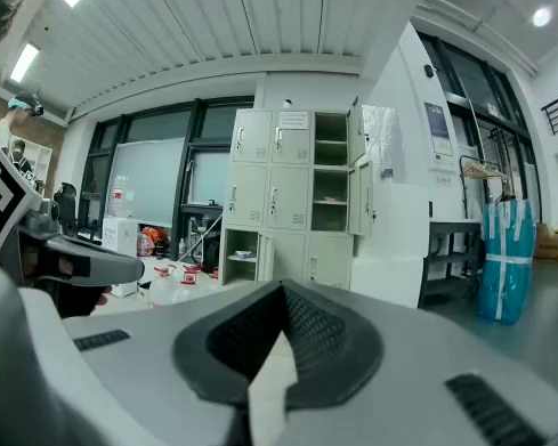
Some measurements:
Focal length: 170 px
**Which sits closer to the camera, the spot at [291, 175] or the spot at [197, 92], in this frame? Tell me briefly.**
The spot at [291, 175], by the look of it.

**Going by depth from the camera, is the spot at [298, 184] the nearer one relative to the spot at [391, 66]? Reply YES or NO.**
YES

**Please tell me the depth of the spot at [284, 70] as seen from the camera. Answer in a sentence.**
I'd say 1.51m.

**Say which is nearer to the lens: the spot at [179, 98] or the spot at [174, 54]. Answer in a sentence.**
The spot at [174, 54] is in front.

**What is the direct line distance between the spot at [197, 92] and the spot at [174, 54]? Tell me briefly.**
~0.62m

